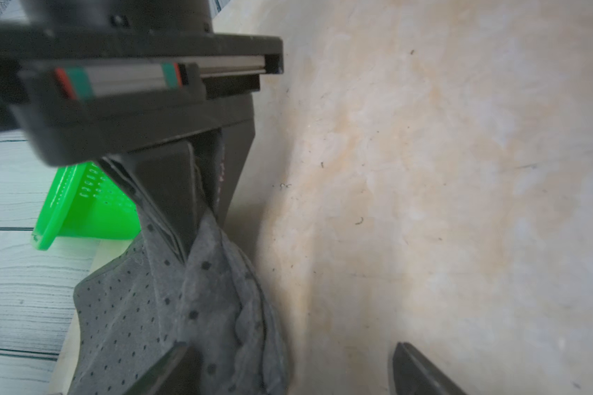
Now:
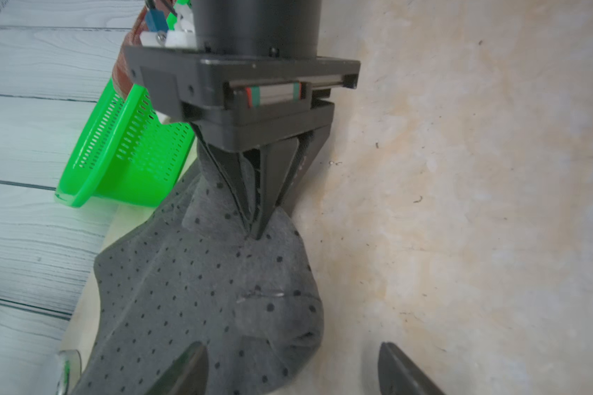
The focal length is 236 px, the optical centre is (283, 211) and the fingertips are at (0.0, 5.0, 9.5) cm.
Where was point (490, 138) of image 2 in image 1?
[423, 151]
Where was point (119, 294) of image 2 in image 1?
[96, 327]
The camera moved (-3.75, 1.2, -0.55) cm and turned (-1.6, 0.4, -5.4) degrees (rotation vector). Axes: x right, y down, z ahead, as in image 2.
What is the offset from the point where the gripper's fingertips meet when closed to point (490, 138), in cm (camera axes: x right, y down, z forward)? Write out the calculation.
Same point in image 1: (423, 151)
Lens distortion: small
With the camera's turn undone = (423, 151) rotated by (1.6, -0.4, 5.4) degrees = (427, 158)
Parallax in x = 427 − 490 = -63 px
Pixels from centre = 427 − 283 = 144 px
Depth = (focal length × move right − pixels from centre × move ahead) / parallax = (236 × (-3.75) − 144 × (-0.55)) / (-63) = (-885 − (-79.2)) / (-63) = -805.8 / (-63) = 12.8 cm
Right of the camera ≈ 11.3 cm
Down from the camera ≈ -3.8 cm
From the fingertips = (right, down, depth) − fingertips = (11.3, -3.8, 12.8) − (0.0, 5.0, 9.5) = (11.3, -8.8, 3.3) cm
Is that point where the fingertips would close? no
